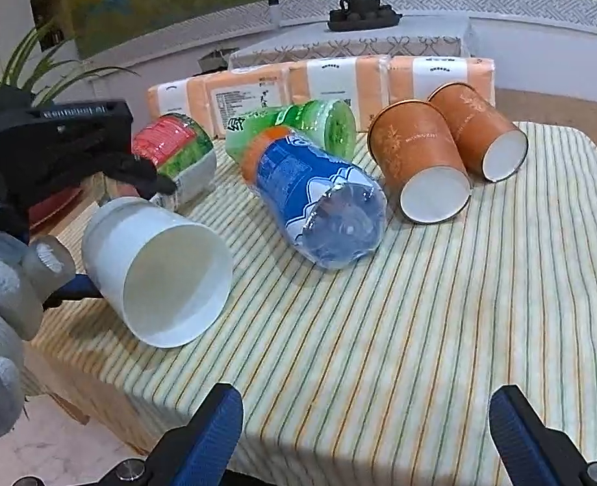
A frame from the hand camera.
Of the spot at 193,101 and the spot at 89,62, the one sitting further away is the spot at 89,62.
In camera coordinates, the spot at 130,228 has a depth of 8.5 inches.
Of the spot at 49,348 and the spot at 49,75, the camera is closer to the spot at 49,348.
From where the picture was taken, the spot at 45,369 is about 11.1 inches away.
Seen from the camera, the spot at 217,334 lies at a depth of 9.5 inches.
